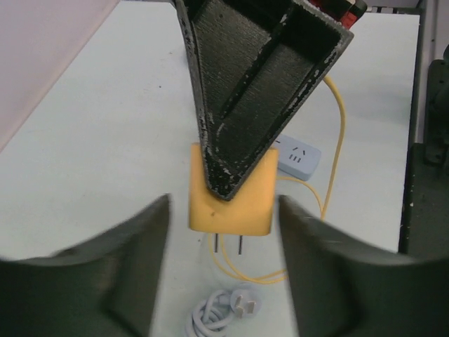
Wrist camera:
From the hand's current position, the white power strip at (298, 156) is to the right.
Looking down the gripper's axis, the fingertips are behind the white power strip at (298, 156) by 18.1 centimeters.
